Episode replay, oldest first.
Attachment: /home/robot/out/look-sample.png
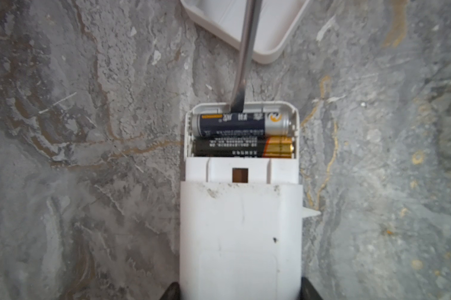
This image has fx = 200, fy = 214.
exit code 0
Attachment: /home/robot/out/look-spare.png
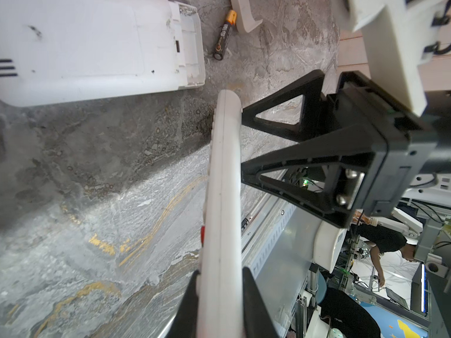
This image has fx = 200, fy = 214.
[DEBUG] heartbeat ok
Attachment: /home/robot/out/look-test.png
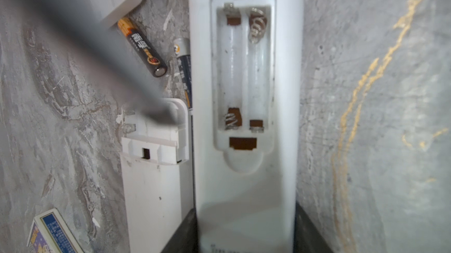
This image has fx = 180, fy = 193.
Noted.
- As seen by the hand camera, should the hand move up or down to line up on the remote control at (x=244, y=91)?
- Up.
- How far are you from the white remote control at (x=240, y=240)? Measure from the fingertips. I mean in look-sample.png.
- 1.1 inches.
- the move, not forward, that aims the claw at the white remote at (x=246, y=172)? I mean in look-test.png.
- 0.1 inches right / 1.3 inches up.
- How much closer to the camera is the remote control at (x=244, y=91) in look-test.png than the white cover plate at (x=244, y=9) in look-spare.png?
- 4.8 inches.
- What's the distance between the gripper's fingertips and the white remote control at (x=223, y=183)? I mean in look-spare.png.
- 1.7 inches.
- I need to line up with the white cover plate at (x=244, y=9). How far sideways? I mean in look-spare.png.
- 1.1 inches right.
